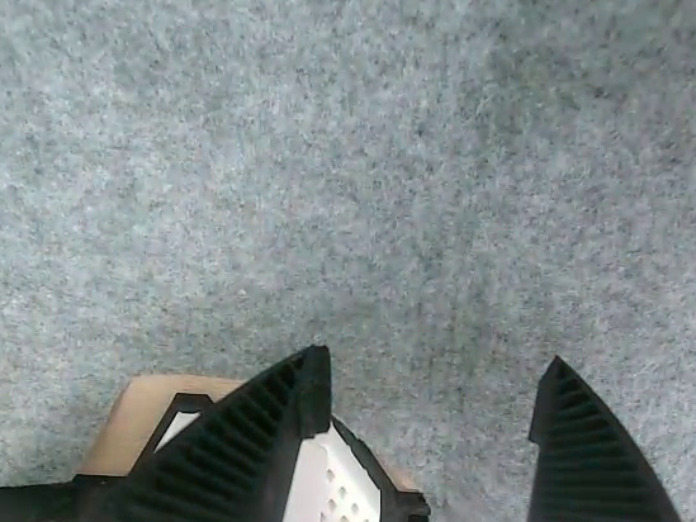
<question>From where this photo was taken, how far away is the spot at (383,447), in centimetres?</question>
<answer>24.6 cm.</answer>
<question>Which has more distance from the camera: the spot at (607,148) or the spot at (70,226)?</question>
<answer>The spot at (70,226).</answer>
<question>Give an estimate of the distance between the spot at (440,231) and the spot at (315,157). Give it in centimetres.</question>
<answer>5.0 cm.</answer>
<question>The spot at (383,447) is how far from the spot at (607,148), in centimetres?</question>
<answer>15.0 cm.</answer>
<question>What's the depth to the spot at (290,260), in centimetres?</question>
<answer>20.9 cm.</answer>
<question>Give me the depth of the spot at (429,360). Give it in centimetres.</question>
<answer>22.3 cm.</answer>
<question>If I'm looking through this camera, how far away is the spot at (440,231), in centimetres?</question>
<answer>19.9 cm.</answer>
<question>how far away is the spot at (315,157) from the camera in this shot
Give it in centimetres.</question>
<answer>19.2 cm.</answer>
